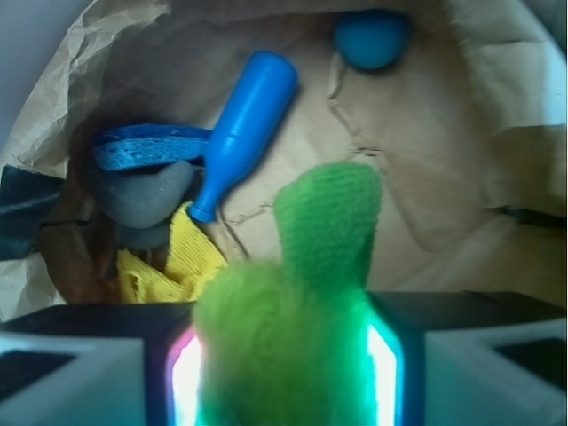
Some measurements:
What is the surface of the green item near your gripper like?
It has a fuzzy, ribbed texture like knitted or terry fabric.
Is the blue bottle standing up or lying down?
Lying down
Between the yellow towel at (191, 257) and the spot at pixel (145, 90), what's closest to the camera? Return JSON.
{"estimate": "spot at pixel (145, 90)"}
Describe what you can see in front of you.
I see a fuzzy green item at my gripper, above a brown paper bag holding a blue bottle, a yellow cloth, a rounded blue object and a few blue and grey items.
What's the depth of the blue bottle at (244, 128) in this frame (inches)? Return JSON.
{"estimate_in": 6.8}
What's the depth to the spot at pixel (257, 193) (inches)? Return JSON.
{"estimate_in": 7.7}
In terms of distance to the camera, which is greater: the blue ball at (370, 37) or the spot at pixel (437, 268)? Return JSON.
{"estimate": "spot at pixel (437, 268)"}
